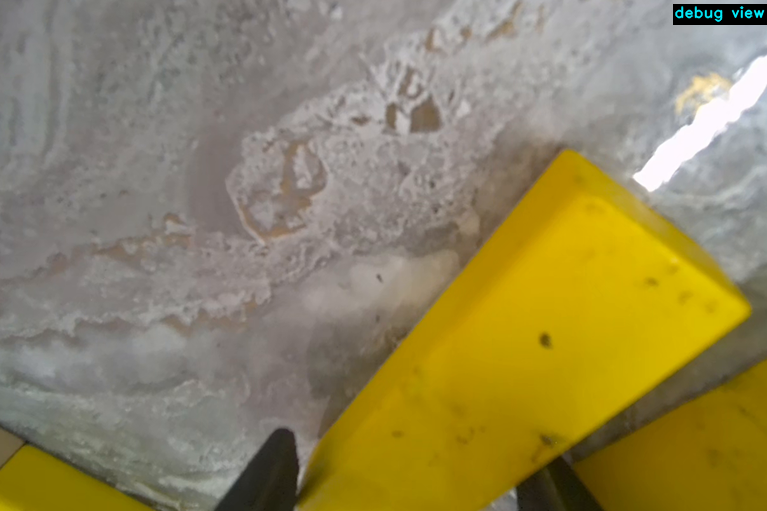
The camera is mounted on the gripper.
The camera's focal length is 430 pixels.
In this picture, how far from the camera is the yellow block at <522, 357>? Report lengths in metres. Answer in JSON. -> {"estimate_m": 0.065}
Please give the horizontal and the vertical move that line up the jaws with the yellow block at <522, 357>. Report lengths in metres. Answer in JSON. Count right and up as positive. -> {"right_m": 0.017, "up_m": 0.039}
